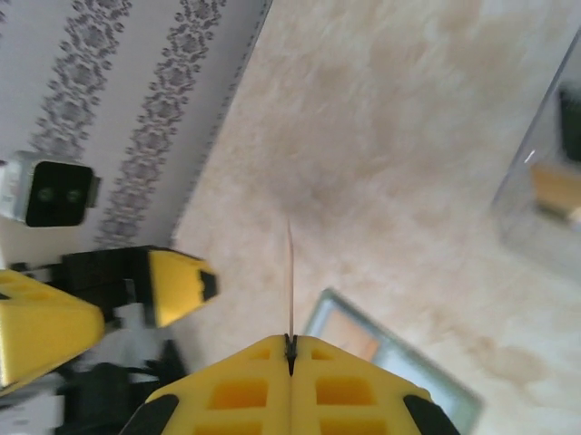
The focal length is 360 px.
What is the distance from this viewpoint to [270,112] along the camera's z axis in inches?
19.35

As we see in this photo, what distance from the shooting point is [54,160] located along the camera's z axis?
0.688ft

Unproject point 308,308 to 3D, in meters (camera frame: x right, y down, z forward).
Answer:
(0.018, 0.088, 0.360)

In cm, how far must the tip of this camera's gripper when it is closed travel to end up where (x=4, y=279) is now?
14.9

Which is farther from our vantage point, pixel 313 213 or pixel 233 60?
pixel 233 60

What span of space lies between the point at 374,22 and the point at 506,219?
257mm

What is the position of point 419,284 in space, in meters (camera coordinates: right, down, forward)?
(0.100, 0.049, 0.276)

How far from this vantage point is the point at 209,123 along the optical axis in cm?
67.9

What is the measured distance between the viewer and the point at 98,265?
247 millimetres

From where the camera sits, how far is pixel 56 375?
0.410 metres

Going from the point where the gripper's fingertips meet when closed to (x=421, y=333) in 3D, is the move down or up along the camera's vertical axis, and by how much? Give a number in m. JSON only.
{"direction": "down", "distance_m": 0.049}

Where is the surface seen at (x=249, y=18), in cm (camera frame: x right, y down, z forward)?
(-7.5, -36.7, 63.9)

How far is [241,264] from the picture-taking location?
0.467 meters

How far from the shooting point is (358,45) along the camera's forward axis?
387 mm

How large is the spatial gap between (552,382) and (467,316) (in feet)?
0.189

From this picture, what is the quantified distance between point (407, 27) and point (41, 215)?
34.3 cm

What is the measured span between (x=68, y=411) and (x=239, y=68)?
58.7 cm

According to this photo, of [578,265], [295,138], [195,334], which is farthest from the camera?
[195,334]

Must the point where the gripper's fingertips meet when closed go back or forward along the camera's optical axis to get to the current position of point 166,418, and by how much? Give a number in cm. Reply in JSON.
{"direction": "back", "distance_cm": 3.6}

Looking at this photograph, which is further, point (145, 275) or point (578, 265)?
point (145, 275)

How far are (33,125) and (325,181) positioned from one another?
46.7cm

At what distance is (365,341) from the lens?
0.967ft

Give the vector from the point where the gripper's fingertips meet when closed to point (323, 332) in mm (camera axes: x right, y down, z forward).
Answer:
(30, 69, 243)

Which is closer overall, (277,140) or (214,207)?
(277,140)

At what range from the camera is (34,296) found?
0.510 ft

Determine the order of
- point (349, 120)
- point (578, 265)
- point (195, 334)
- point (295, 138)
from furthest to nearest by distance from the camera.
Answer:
point (195, 334)
point (295, 138)
point (349, 120)
point (578, 265)

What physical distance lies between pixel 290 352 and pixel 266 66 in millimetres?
519
